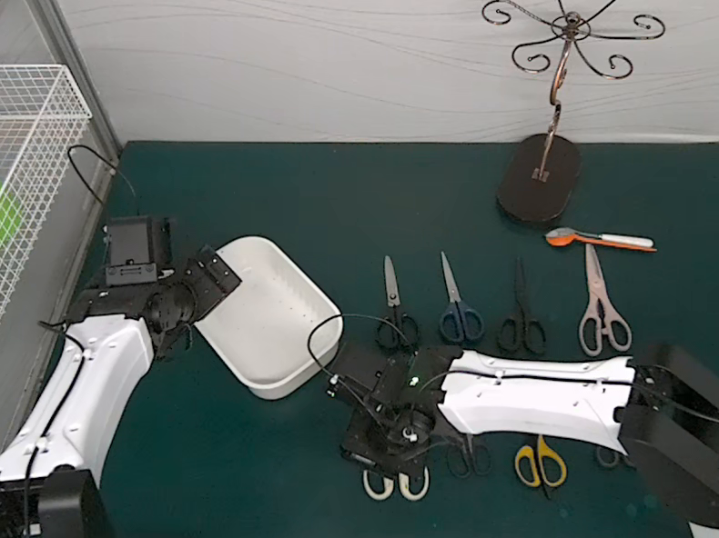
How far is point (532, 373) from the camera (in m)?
0.574
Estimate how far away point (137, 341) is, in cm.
58.4
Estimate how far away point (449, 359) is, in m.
0.643
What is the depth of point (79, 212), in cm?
117.0
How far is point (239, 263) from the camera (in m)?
1.025
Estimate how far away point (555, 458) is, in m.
0.870
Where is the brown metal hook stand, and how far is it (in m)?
(529, 191), 1.170 m
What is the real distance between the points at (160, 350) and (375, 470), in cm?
29.3
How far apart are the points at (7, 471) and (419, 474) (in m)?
0.452
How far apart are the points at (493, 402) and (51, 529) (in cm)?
34.2
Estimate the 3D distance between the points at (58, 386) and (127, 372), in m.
0.061
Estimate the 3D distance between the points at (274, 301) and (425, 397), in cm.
45.5
